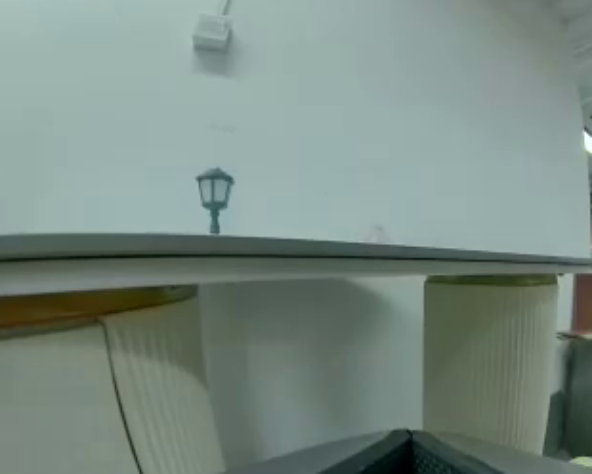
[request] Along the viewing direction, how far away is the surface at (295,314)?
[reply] 726 mm.
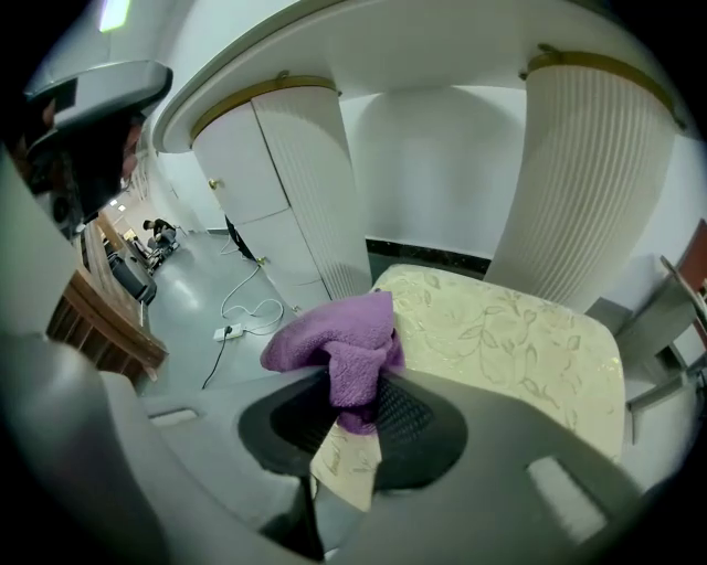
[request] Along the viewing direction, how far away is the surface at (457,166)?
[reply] 458 mm.
